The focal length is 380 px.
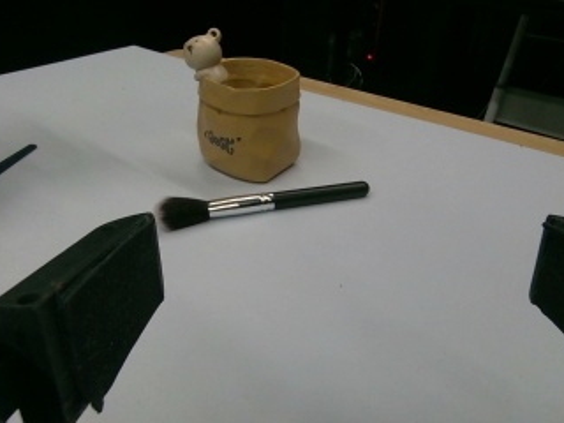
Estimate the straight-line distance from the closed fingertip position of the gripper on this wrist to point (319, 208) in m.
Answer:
0.17

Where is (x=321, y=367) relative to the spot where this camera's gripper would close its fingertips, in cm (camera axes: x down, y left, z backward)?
(6.6, -0.1, -6.7)

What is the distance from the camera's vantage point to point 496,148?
353mm

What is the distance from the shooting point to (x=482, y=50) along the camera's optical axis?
153.4 centimetres

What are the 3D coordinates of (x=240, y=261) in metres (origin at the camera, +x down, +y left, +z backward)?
(0.031, 0.025, -0.237)

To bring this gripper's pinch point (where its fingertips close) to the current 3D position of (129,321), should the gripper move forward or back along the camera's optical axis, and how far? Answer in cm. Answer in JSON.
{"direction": "back", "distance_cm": 3.7}

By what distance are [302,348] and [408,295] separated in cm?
6.9

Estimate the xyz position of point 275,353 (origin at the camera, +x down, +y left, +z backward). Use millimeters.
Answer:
(68, 3, -185)

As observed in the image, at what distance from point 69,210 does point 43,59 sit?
87.2 centimetres

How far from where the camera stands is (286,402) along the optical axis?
0.17 meters

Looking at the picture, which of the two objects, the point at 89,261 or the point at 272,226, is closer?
the point at 89,261

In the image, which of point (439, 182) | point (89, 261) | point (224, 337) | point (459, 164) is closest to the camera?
point (89, 261)

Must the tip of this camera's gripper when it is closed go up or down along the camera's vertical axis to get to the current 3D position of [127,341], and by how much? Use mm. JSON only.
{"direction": "down", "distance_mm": 18}

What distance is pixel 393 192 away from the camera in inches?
11.60

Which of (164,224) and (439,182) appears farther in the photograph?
(439,182)

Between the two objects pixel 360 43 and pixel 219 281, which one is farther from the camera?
pixel 360 43

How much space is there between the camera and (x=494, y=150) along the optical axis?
0.35 metres

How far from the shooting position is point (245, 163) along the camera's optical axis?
0.29 m

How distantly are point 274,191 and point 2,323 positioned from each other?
24.8 cm

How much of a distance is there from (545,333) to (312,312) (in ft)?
0.40

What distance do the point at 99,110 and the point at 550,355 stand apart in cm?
45.5

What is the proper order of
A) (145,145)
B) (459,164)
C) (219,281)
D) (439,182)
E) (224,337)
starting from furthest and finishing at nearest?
(145,145) → (459,164) → (439,182) → (219,281) → (224,337)

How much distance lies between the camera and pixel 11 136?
0.38m

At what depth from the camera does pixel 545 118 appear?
140.1 cm

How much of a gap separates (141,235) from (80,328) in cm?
2.2

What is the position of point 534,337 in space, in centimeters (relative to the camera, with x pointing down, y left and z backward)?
(6.5, -13.0, -18.6)

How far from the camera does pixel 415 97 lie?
169.5 centimetres
